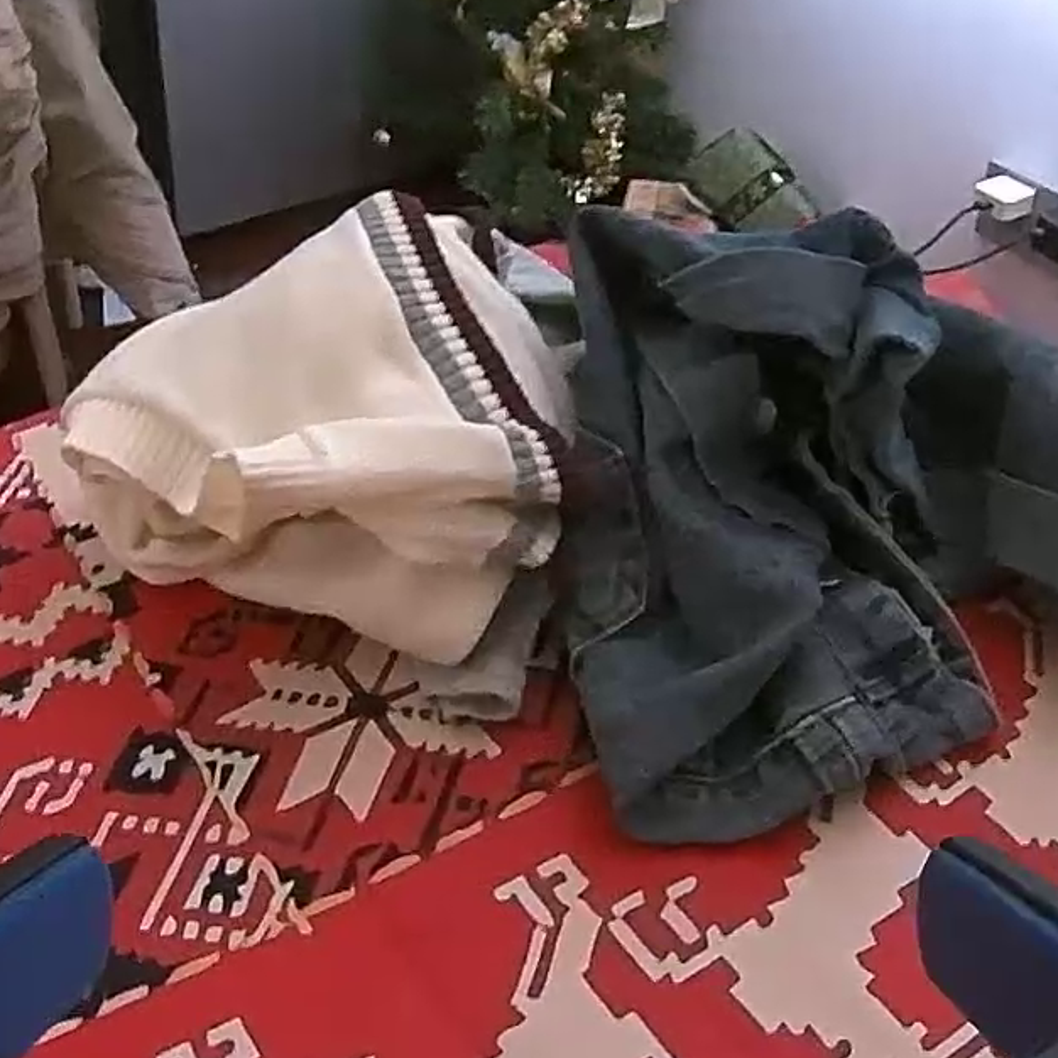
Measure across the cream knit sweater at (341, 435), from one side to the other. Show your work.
Real size ≈ 15.2 cm
Edge pixels: (268, 607), (434, 217)
Apparent size = √((434 − 268)² + (607 − 217)²) = 424 px
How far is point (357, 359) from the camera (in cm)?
40.6
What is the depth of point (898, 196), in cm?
131.7
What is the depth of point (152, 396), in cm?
42.4
